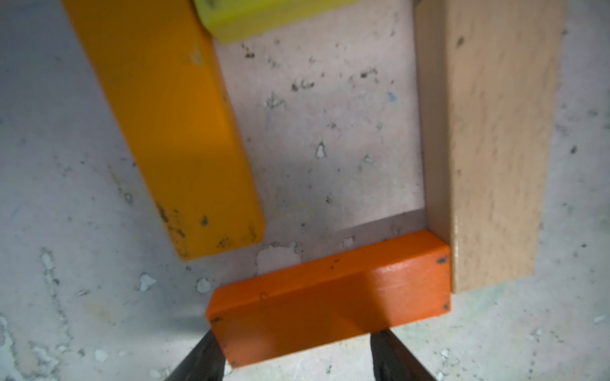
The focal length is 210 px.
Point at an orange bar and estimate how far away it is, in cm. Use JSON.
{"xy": [330, 297], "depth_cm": 7.7}
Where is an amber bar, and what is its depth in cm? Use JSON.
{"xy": [165, 125], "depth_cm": 5.8}
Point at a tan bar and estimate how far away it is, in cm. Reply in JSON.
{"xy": [488, 148], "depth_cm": 6.4}
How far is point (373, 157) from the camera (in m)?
0.074
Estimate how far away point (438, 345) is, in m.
0.105
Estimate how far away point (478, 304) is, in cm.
9.7
